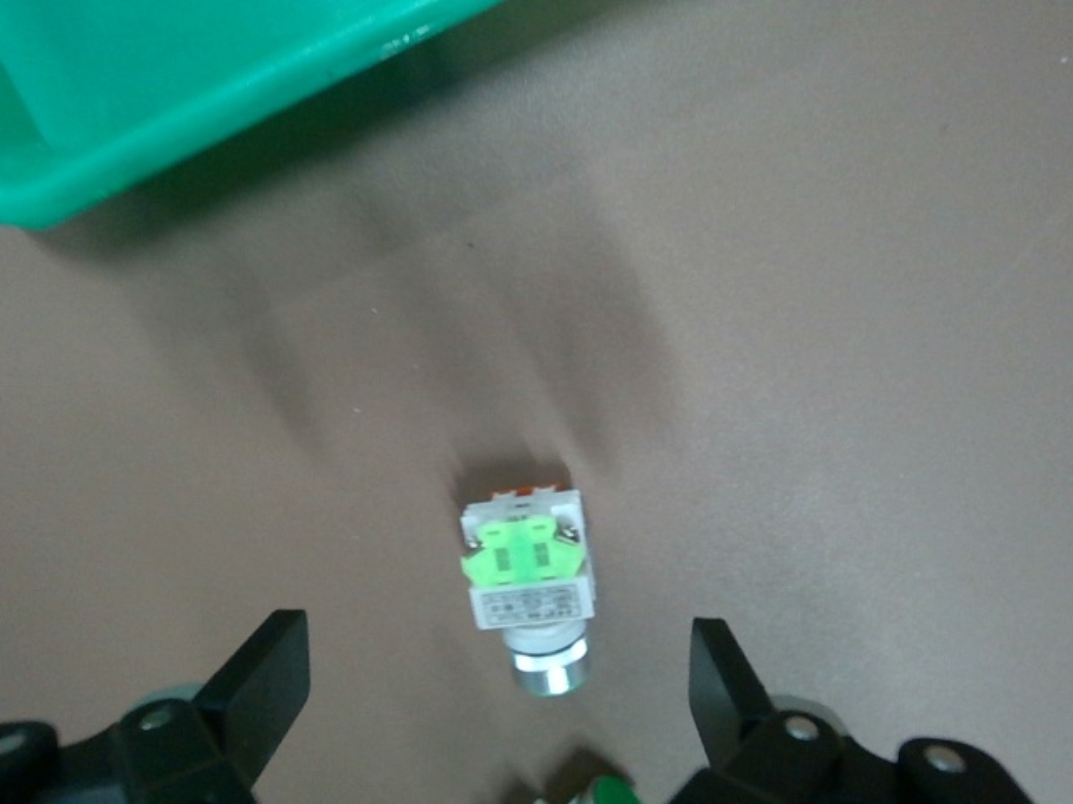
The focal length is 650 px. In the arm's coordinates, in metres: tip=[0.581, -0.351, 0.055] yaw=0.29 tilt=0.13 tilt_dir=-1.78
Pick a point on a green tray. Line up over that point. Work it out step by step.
Green tray: pixel (118, 87)
Where the gripper would land: (514, 590)
Gap right in the image ≈ -0.119 m
Gap up in the image ≈ 0.153 m
Image right, in the arm's axes = (cos(yaw), sin(yaw)) = (cos(0.29), sin(0.29)) = (0.958, 0.286)
Image up, in the arm's axes = (-sin(yaw), cos(yaw)) = (-0.286, 0.958)
Move = gap right * image right + gap up * image up = -0.119 * (0.958, 0.286) + 0.153 * (-0.286, 0.958) = (-0.158, 0.113) m
Goal = tip + move = (0.581, -0.351) + (-0.158, 0.113) = (0.423, -0.238) m
Length of the move = sqrt((-0.158)^2 + 0.113^2) = 0.194 m
Lined up before moving (within 0.02 m)? 0.194 >= 0.02, so no
